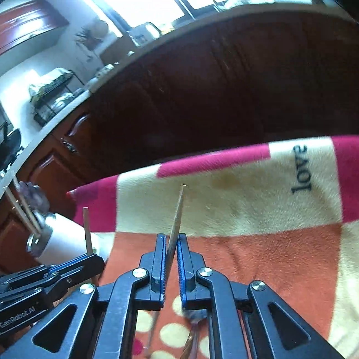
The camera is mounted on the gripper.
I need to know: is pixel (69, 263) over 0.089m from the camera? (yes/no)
Yes.
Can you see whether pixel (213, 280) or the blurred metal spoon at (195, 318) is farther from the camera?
blurred metal spoon at (195, 318)
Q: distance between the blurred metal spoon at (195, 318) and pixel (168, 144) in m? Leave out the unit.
1.052
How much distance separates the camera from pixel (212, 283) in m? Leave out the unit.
0.067
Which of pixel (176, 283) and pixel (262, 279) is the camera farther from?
pixel (176, 283)
